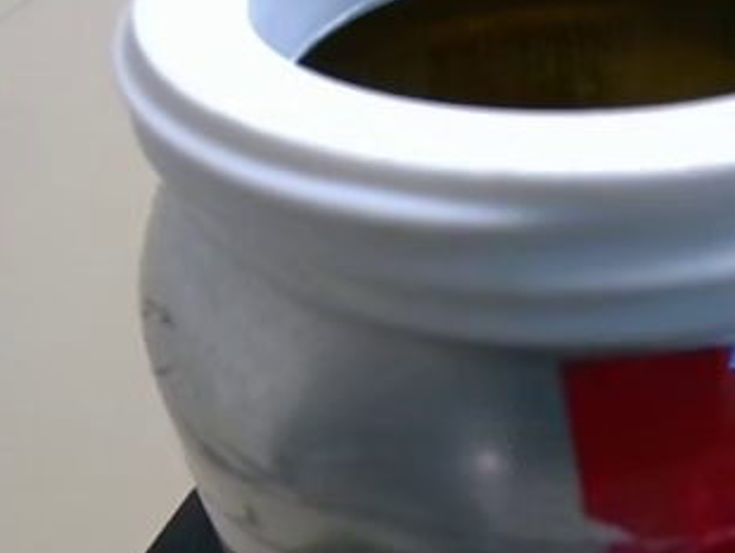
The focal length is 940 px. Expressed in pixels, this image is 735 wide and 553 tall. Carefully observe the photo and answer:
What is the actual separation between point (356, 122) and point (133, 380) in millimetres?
244

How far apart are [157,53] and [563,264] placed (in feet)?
0.090

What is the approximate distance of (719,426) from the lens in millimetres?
54

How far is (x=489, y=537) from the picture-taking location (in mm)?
55

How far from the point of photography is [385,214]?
5.0 centimetres

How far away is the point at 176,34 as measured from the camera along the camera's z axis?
0.060m

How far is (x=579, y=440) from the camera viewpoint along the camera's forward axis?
0.054 metres

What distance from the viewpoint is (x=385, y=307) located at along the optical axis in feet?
0.174

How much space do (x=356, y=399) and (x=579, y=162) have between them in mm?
19

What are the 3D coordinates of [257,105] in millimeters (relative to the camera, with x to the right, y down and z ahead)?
(-6, -9, 54)

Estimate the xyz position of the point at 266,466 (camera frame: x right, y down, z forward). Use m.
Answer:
(-0.006, 0.012, 0.061)

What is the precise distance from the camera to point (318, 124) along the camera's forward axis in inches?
2.07

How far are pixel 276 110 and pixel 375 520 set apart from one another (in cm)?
2.5

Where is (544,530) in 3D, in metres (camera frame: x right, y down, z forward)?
(0.010, 0.015, 0.054)

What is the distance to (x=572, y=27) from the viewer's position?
0.085m

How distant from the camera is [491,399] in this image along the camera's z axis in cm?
5.4
